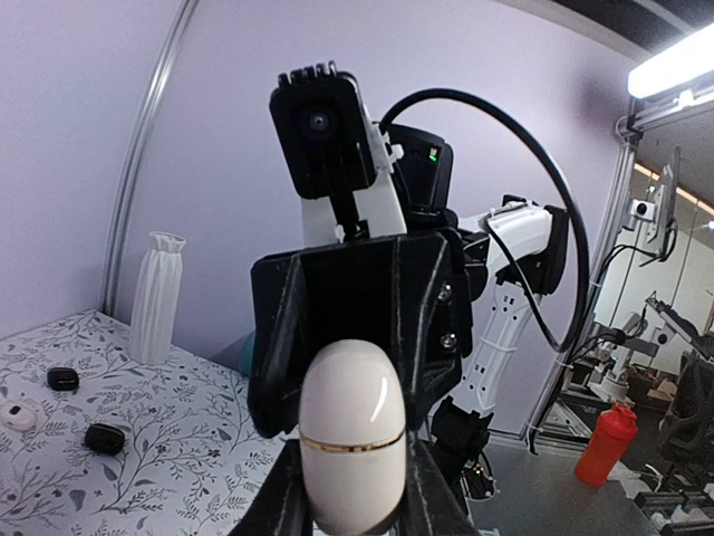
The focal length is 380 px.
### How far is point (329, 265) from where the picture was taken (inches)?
About 6.4in.

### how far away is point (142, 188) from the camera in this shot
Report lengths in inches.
Around 30.1in.

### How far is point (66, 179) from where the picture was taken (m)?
Close to 0.562m.

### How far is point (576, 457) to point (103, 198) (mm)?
Close to 1201mm.

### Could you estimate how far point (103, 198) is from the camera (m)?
Approximately 0.689m.

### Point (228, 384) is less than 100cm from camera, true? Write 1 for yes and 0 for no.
1

